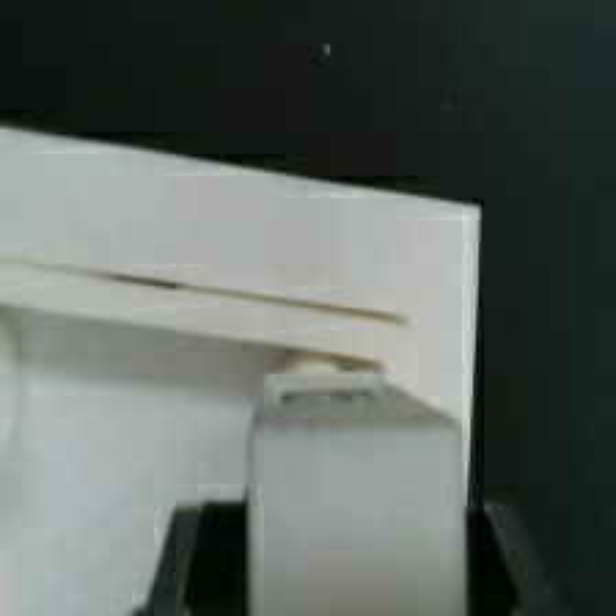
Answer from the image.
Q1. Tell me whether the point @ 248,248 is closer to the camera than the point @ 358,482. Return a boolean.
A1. false

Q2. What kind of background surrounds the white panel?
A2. The background is a plain, very dark surface with a couple of tiny light specks.

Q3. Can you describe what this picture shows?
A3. A blurry close-up shows a whitish block held at the bottom between dark gripper parts, with a white slotted panel behind it and a dark surface beyond.

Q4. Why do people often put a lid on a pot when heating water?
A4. A lid traps heat and steam, so the water boils faster.

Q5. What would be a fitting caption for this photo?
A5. A pale block in front of a white panel with a narrow slot, against a dark background.

